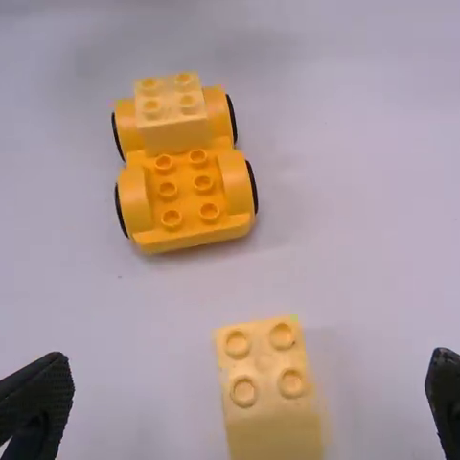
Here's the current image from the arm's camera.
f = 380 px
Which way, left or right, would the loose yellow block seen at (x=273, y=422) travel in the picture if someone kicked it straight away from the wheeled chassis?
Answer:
Right.
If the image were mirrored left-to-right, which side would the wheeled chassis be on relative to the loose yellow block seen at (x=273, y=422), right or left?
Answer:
Right.
